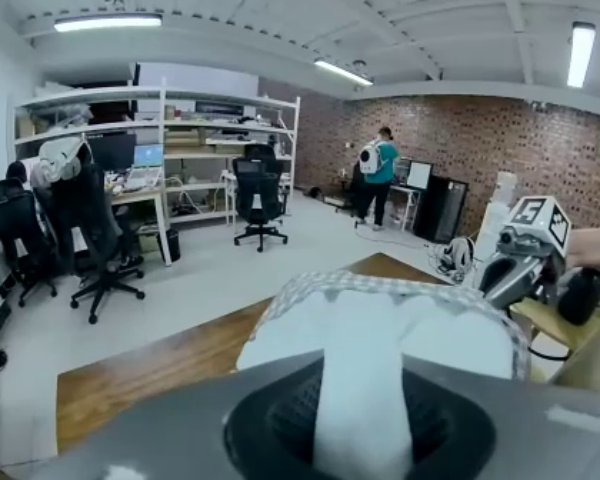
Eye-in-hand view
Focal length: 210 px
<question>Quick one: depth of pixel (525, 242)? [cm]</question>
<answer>18.2 centimetres.</answer>
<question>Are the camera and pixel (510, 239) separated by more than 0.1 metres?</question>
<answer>Yes.</answer>
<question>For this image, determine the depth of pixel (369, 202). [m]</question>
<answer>2.893 metres.</answer>
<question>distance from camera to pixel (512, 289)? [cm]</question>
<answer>17.1 centimetres.</answer>
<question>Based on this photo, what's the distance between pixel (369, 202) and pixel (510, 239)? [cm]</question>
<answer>282.3 centimetres.</answer>
